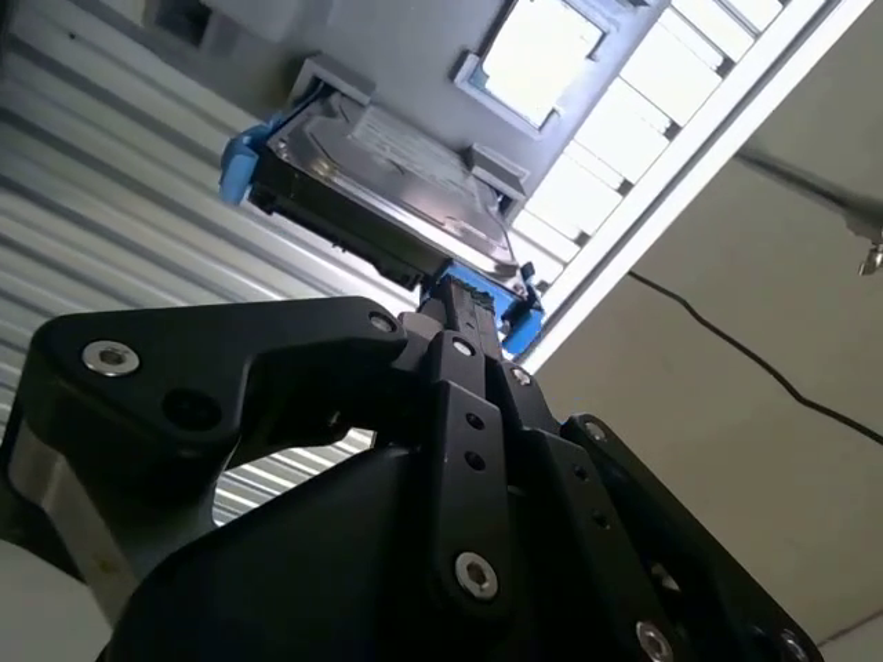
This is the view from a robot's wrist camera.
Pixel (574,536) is 27.4 centimeters above the table.
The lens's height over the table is 32.2 centimeters.
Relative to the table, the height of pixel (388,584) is 28.4 centimeters.
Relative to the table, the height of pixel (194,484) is 27.5 centimeters.
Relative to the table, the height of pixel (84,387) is 27.2 centimeters.
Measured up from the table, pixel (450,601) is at 28.9 centimeters.
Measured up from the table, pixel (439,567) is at 28.5 centimeters.
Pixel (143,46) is 0.0 centimeters above the table.
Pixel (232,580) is 28.8 centimeters above the table.
